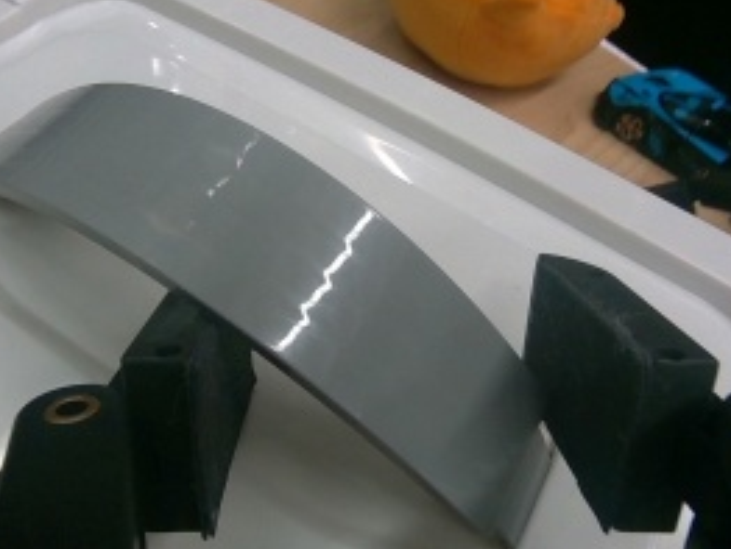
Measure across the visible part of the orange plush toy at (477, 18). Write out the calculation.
Physical size ≈ 13.7 cm
Edge pixels: (394, 18), (623, 18)
Size in the image = 623 - 394 = 229 px
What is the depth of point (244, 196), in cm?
8.8
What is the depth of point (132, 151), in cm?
9.0
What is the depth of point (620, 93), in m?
0.381
